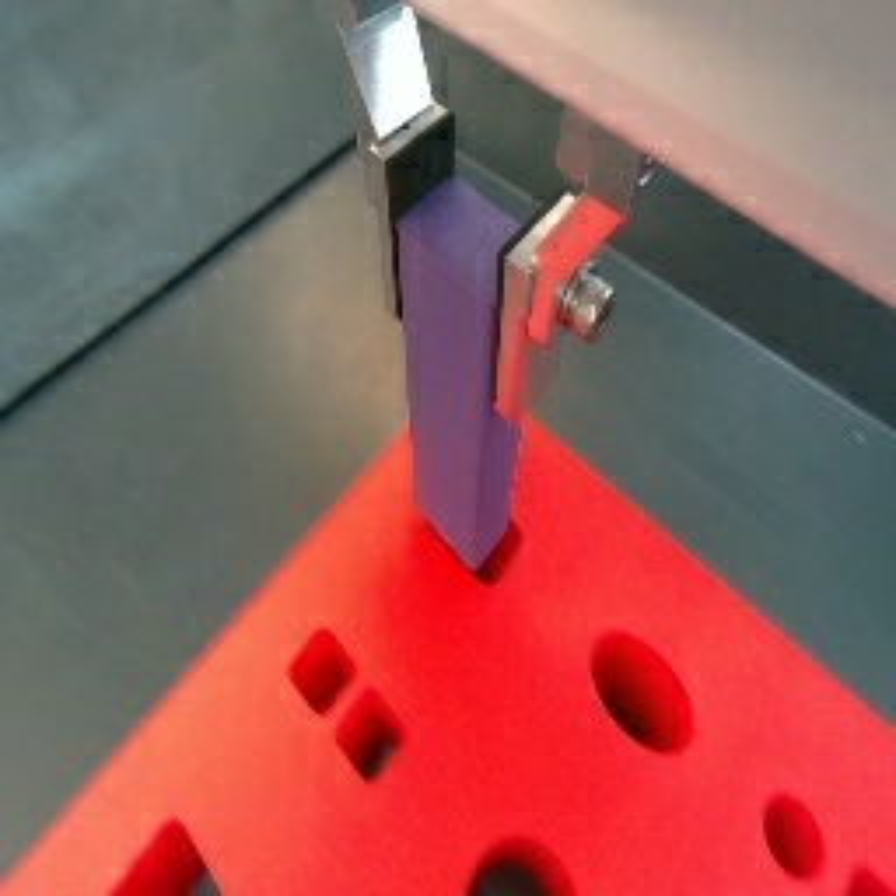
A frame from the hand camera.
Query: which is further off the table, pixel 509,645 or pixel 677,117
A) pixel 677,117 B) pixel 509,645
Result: A
